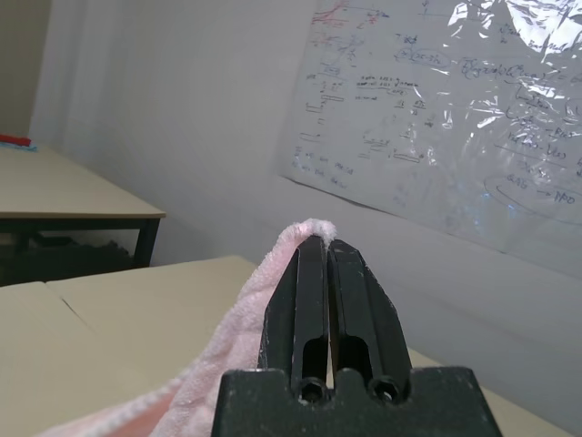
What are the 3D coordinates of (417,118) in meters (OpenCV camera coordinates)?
(0.463, -0.351, 1.250)

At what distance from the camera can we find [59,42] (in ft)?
7.01

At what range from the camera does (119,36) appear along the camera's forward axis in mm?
2124

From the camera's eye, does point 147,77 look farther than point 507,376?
Yes

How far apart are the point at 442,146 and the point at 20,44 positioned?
2.30 metres

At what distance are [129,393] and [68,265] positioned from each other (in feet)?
5.16

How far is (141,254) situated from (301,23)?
1.16 m

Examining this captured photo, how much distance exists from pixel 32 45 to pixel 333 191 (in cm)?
197.3

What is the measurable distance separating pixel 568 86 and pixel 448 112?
32.2 cm

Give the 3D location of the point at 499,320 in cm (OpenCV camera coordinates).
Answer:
(69.0, 32.8, 114.6)

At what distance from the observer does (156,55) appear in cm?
196.0

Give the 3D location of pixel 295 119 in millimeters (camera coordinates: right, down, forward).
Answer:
(40, -421, 1517)

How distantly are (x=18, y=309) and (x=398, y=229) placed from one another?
1.12 meters

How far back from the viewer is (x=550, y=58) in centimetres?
105.2

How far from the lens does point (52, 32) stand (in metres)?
2.10

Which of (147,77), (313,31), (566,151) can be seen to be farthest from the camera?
(147,77)

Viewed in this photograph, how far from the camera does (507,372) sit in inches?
44.94

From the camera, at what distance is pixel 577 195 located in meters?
1.03

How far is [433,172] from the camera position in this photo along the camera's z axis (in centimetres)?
123.1

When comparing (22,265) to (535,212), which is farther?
(22,265)

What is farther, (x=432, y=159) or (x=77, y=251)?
(x=77, y=251)

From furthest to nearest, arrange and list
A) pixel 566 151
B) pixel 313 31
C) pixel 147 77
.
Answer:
pixel 147 77 → pixel 313 31 → pixel 566 151

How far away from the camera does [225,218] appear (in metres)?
1.76
